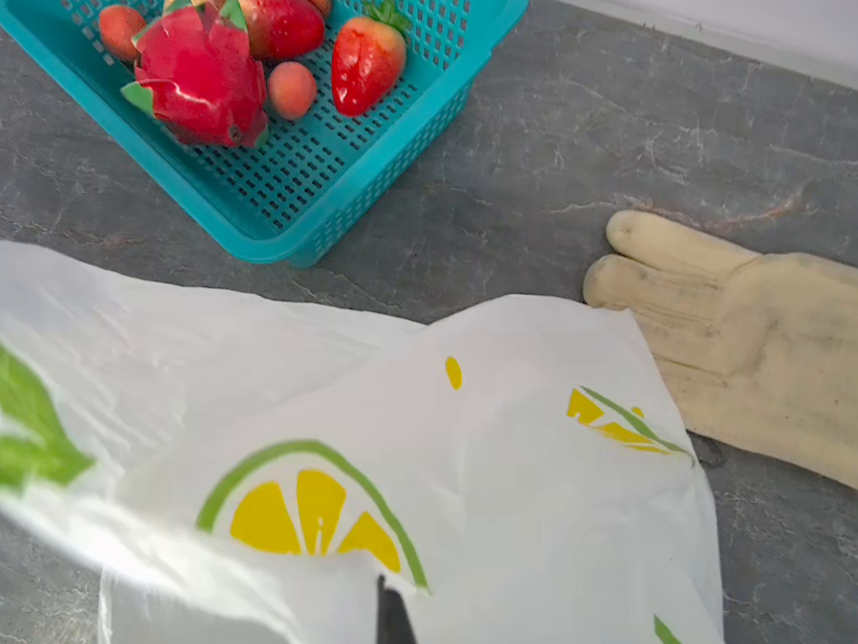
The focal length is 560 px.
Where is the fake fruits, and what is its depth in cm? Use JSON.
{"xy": [235, 55], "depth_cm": 40.7}
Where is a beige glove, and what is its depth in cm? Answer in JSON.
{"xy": [832, 381], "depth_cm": 34.9}
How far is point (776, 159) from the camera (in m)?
0.414
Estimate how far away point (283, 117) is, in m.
0.471
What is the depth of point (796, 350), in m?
0.357
